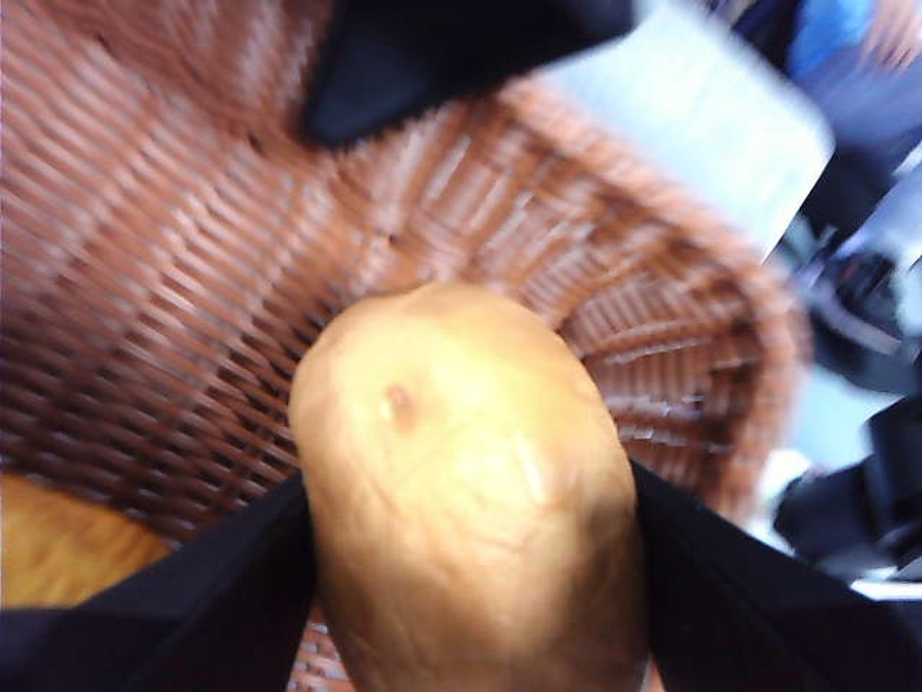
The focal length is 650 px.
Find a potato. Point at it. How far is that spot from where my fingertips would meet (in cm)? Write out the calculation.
Where the fingertips would meet: pixel (471, 478), depth ≈ 13.3 cm
Potato: pixel (468, 479), depth ≈ 8.7 cm
Forward = object depth − fingertip depth = 8.7 − 13.3 = -4.6 cm
Right of the fingertips ≈ 0.0 cm
Down from the fingertips ≈ -0.9 cm
Total distance = √(forward² + right² + down²) = √((-4.6)² + 0.0² + (-0.9)²) = 4.7 cm
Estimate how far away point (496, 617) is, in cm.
8.6
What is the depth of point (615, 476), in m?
0.103
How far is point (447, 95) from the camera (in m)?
0.143
